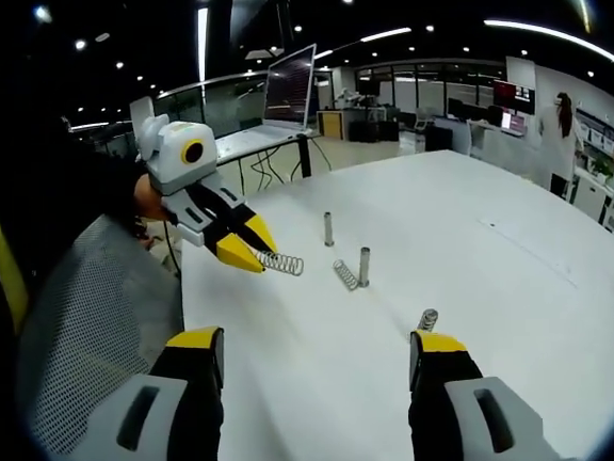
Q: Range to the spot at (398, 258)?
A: about 32.8 cm
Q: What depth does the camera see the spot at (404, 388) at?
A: about 16.4 cm
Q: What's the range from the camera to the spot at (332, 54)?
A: about 474.0 cm
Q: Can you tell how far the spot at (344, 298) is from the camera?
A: about 27.9 cm
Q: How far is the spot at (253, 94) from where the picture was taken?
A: about 503.9 cm
